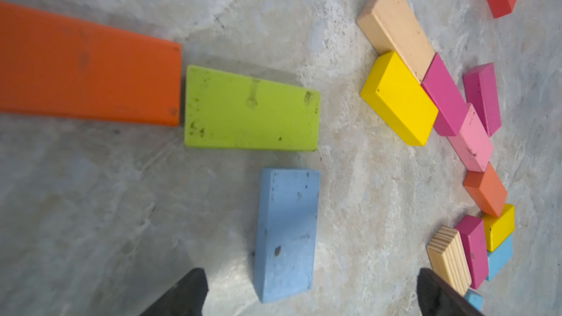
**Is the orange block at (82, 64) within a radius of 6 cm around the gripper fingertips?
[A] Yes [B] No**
B

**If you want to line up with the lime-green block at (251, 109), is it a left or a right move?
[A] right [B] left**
B

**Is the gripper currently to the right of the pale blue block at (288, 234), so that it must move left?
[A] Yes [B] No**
A

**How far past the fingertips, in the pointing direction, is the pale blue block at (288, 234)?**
18 mm

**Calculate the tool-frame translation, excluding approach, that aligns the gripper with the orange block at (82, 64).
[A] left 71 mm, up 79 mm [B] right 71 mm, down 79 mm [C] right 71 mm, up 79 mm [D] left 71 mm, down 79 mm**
A

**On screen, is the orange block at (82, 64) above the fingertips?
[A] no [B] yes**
B

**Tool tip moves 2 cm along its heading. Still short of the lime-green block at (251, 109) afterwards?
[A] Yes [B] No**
A

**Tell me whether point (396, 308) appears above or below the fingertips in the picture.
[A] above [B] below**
B

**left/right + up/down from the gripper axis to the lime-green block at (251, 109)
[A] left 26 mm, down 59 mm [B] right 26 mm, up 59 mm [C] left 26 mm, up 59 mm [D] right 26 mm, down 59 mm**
C

